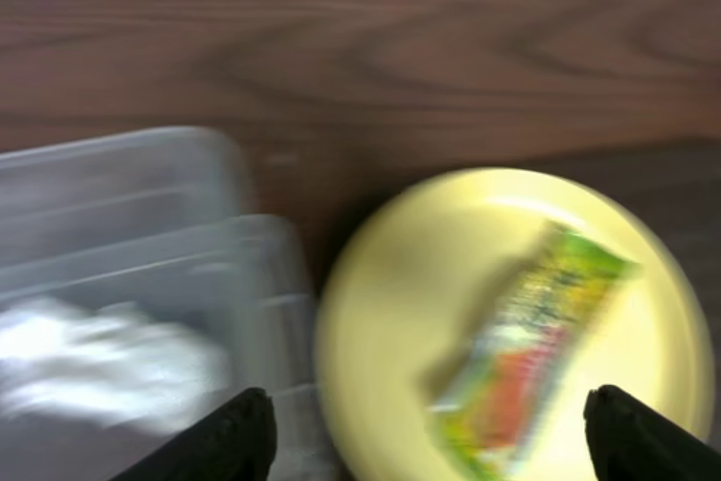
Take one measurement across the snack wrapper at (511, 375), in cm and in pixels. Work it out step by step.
Actual size: about 13.3 cm
Edges: (464, 470), (581, 237)
Size in the image = sqrt((581 - 464)^2 + (470 - 237)^2) = 261 px
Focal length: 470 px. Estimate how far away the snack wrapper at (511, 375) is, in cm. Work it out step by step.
Depth = focal length * actual size / size in the image = 470 * 13.3 / 261 = 24.0 cm
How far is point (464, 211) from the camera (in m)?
0.257
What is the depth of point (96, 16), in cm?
29.3
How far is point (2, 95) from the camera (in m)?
0.269
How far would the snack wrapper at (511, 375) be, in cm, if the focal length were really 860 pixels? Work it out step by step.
Depth = focal length * actual size / size in the image = 860 * 13.3 / 261 = 43.8 cm
